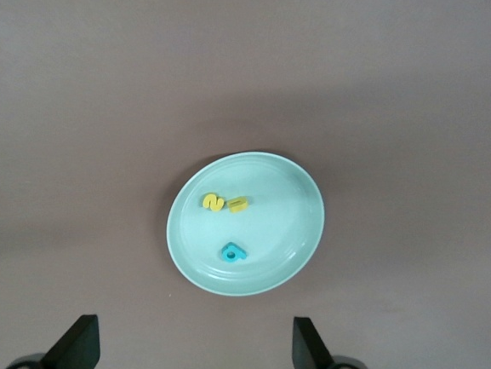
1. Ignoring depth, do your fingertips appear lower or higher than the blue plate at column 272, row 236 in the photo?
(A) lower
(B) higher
(A) lower
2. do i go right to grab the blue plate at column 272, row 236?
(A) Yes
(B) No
(A) Yes
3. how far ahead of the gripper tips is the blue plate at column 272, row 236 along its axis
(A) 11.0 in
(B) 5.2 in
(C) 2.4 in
(A) 11.0 in
